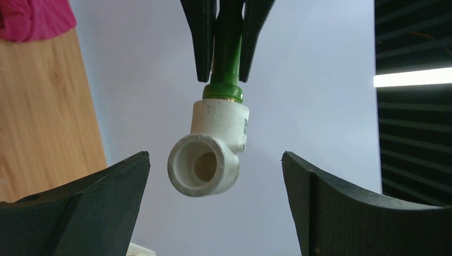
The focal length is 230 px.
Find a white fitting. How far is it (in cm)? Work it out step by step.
Position in the image: (203, 159)
Edge pixels: (196, 196), (220, 99)
Size in the image = √((220 − 196)² + (196 − 99)²) = 100 px
True size ≈ 5.7 cm
Distance = focal length × true size / size in the image = 230 × 5.7 / 100 = 13.1 cm
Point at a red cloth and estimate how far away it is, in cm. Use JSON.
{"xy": [35, 20], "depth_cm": 36.7}
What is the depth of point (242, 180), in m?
0.776
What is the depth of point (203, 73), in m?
0.141
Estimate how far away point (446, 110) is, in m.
1.515
